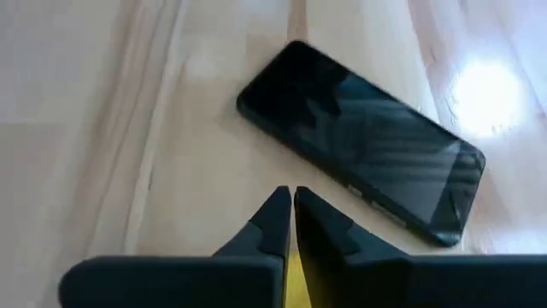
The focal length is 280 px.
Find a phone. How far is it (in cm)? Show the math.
Location: (382, 149)
Edge pixels: (258, 74), (471, 205)
Size in the image = √((471 - 258)² + (205 - 74)²) = 250 px
Real size ≈ 15.3 cm
Distance = focal length × real size / size in the image = 280 × 15.3 / 250 = 17.1 cm
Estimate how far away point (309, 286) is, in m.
0.08
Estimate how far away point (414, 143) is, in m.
0.18
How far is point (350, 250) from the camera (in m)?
0.06
